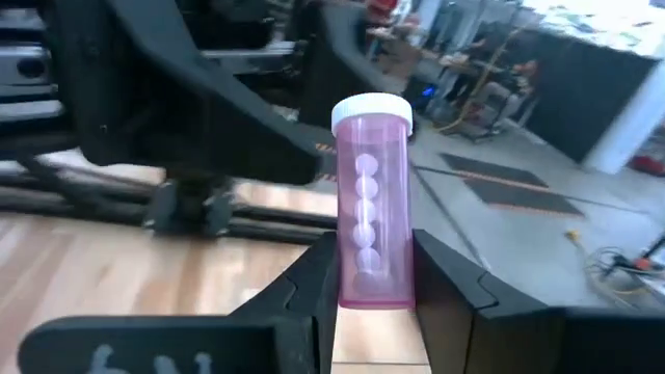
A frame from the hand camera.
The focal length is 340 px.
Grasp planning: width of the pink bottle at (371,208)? Close to 0.021 meters.
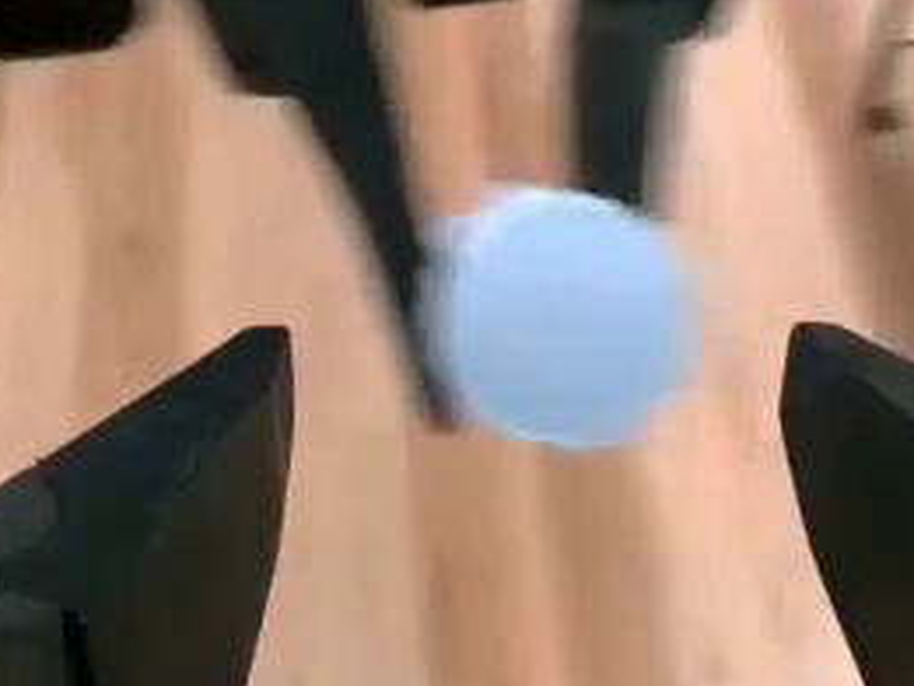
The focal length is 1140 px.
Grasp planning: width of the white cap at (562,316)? Close to 0.027 meters.
